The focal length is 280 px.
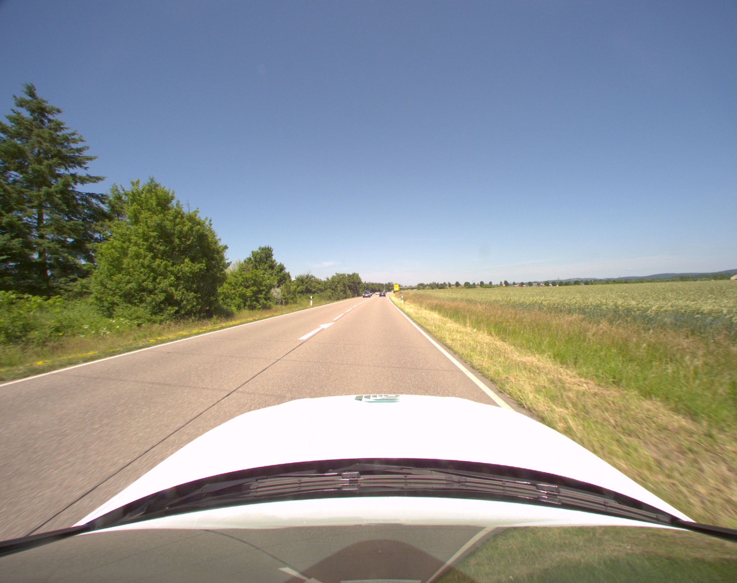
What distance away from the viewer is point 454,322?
45.2 feet

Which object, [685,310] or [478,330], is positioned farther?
[478,330]

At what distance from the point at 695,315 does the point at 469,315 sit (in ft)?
26.8

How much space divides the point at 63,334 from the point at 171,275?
4.61 m

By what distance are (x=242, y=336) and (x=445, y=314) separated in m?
11.6

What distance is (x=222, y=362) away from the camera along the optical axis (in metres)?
6.05

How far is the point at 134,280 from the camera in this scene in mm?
12562

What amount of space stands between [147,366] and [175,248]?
1051cm

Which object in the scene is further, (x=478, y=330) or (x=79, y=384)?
(x=478, y=330)

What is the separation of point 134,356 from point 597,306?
14285mm

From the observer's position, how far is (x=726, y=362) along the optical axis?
4461 millimetres

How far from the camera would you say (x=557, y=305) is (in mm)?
11388

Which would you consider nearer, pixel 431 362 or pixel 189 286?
pixel 431 362

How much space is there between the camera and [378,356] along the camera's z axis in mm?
6359

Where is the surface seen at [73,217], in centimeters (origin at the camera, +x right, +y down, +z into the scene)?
(-2161, -510, 1986)

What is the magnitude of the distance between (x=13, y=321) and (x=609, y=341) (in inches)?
661

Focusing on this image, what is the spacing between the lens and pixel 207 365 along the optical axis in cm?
585

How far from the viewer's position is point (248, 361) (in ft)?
20.1

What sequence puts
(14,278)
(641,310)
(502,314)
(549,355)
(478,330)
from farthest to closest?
(14,278) → (502,314) → (478,330) → (641,310) → (549,355)

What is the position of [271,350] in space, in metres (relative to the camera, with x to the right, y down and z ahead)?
(-2.63, 1.55, 7.11)

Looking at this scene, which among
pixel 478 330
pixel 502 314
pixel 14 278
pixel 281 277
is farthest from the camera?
pixel 281 277

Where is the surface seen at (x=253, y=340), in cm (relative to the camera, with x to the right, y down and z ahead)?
(-384, 160, 883)

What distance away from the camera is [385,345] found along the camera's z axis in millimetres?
7742
